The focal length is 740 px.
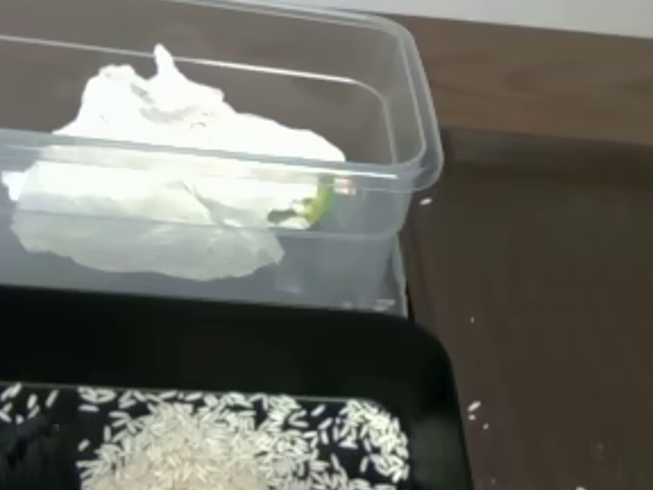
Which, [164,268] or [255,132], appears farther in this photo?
[255,132]

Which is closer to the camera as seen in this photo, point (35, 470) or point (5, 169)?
point (35, 470)

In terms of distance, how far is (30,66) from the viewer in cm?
35.4

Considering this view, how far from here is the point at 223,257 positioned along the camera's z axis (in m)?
0.270

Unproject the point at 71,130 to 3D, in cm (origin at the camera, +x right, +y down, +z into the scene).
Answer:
(-11.3, -5.2, 34.1)

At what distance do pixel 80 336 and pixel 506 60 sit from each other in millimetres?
407

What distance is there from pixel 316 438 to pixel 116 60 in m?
0.197

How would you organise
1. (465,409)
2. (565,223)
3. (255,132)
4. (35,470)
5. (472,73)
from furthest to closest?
(472,73)
(565,223)
(255,132)
(465,409)
(35,470)

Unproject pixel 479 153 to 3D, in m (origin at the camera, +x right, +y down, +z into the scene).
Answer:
(0.094, -0.056, 0.443)

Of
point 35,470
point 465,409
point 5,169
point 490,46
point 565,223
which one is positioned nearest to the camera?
point 35,470

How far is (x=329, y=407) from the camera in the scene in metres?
0.291

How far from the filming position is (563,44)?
1.973ft

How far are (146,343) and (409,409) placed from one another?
4.02 inches

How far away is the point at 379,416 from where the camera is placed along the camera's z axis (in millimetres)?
291

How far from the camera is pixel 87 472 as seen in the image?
0.261 metres

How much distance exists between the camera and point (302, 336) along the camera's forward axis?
280mm

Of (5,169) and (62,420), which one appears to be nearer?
(5,169)

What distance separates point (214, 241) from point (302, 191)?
0.125 ft

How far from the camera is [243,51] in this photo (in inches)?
13.60

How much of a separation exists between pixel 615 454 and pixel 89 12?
294mm

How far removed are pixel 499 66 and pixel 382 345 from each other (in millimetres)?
342

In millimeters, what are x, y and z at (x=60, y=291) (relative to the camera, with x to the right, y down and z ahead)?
(-91, 15, 267)

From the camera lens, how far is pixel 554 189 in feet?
1.405
